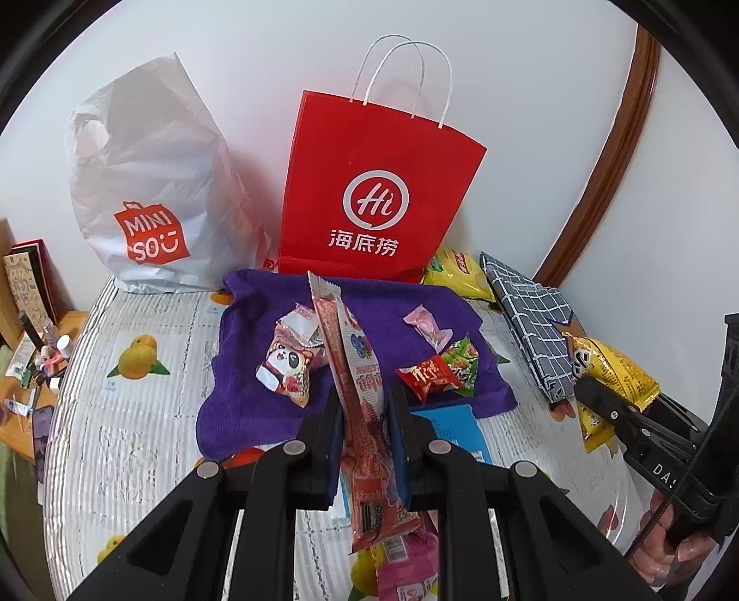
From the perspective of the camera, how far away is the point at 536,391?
1.318 feet

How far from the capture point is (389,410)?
0.345ft

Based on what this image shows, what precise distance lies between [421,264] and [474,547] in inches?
16.11

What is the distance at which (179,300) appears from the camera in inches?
13.27

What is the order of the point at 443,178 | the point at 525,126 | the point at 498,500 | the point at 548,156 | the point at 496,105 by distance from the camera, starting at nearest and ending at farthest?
1. the point at 498,500
2. the point at 443,178
3. the point at 496,105
4. the point at 525,126
5. the point at 548,156

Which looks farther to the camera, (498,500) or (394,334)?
(394,334)

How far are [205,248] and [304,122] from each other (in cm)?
18.4

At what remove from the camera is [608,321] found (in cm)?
50.5

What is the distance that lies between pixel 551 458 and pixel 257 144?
2.102 feet

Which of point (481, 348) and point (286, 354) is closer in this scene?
point (286, 354)

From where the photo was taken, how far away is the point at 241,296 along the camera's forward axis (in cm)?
30.7

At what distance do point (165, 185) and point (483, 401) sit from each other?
43.7 centimetres

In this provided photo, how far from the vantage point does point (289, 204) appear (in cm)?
32.0

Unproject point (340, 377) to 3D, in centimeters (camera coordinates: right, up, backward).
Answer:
(-0.9, -2.0, -10.2)

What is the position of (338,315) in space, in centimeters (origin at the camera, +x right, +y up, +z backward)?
(-1.0, 0.2, -11.3)

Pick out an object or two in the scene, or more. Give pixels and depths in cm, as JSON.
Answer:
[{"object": "pink candy", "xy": [427, 329], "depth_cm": 39.7}, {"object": "purple towel", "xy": [259, 407], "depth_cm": 24.4}, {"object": "long red snack stick", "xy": [358, 370], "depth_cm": 10.8}]

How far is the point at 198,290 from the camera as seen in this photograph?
1.163 feet

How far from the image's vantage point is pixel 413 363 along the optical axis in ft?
1.223
